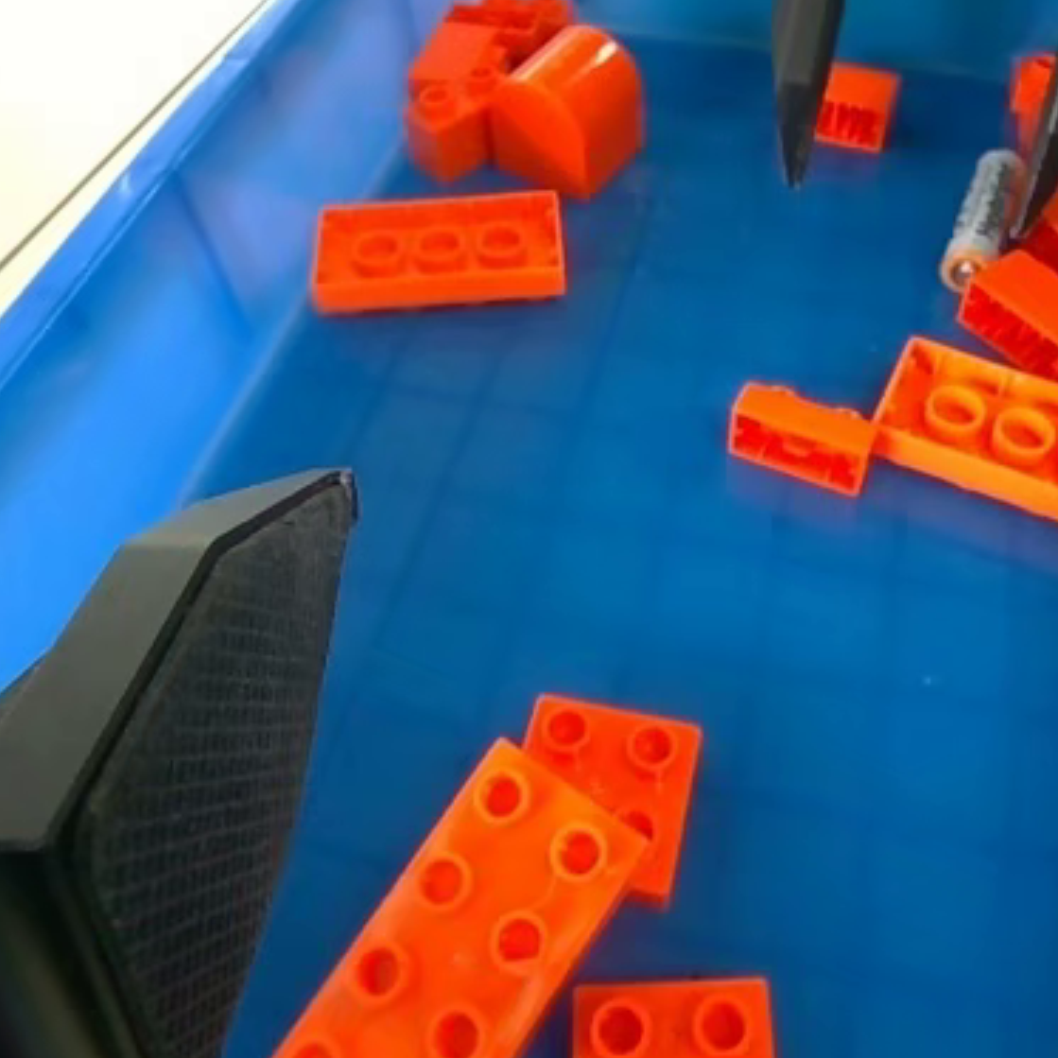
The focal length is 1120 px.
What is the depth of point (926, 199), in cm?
29.6
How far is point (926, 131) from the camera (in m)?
0.315
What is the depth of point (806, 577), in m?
0.224
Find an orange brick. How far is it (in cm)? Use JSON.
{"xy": [429, 1008], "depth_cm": 16.0}
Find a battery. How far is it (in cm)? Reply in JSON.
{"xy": [997, 185], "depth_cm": 27.6}
